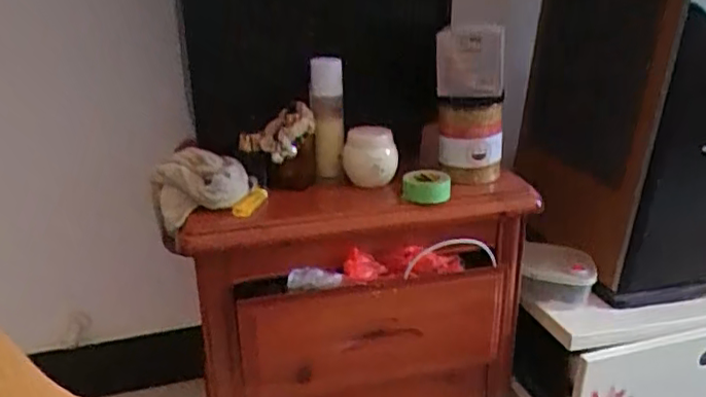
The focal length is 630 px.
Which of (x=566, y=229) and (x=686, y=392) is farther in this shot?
(x=566, y=229)

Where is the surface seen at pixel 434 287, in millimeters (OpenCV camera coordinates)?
(102, 111, 788)

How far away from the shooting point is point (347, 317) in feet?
2.556

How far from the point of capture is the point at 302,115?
0.824m

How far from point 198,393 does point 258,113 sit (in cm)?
58.2

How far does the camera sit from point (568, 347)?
2.928 feet

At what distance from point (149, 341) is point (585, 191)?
812 millimetres

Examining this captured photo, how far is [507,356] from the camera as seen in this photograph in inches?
36.20

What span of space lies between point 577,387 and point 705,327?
21.9 cm

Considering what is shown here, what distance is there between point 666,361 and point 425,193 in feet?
1.395

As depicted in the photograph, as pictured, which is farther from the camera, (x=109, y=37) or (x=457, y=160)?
(x=109, y=37)

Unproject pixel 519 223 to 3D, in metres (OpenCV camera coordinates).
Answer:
(0.208, 0.032, 0.792)

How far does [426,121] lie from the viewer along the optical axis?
85.1 centimetres

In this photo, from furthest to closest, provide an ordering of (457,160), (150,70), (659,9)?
(150,70)
(457,160)
(659,9)

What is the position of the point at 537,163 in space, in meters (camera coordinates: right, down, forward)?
(0.282, -0.054, 0.967)

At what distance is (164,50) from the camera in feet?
3.070

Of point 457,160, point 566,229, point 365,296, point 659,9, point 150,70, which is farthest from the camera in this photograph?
point 566,229

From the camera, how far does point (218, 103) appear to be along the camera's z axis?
0.940 m

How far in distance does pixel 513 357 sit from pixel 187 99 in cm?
62.7

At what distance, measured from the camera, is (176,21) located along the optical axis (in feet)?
2.927

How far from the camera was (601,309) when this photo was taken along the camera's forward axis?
93.7 centimetres

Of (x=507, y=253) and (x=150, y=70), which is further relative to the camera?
(x=150, y=70)

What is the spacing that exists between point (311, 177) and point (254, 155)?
8.1 cm
